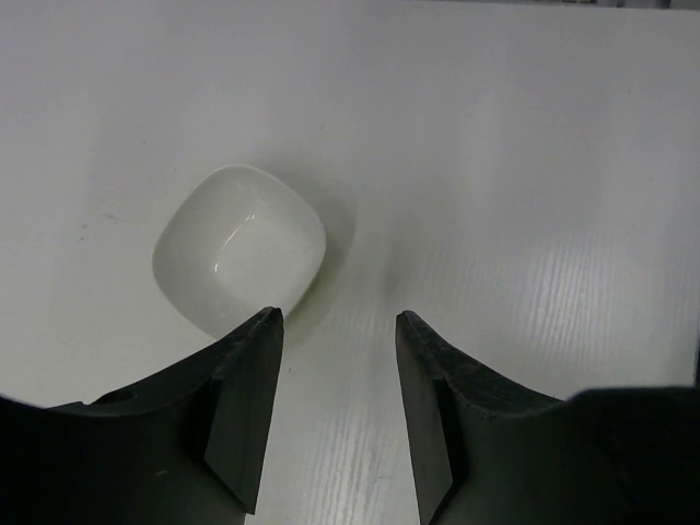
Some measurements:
Question: Hey, which is nearer the camera, pixel (152, 70) or pixel (308, 273)?
Answer: pixel (308, 273)

Question: Estimate how far from the lens the white square bowl at (238, 249) is. Give it in metres.
Answer: 0.307

Question: Roughly how far is pixel (308, 273) from the white square bowl at (238, 249) in the actual scene, in metres?
Answer: 0.056

Question: What's the range from the camera to pixel (602, 413), in metres?
Answer: 0.033

Question: Need depth of pixel (38, 305) from the camera. Give it in metres.
Answer: 0.328

Question: From the camera, how far is pixel (286, 195), in metres?
Answer: 0.303

Question: camera to pixel (164, 184) distance pls
Give it in metres.
Answer: 0.328

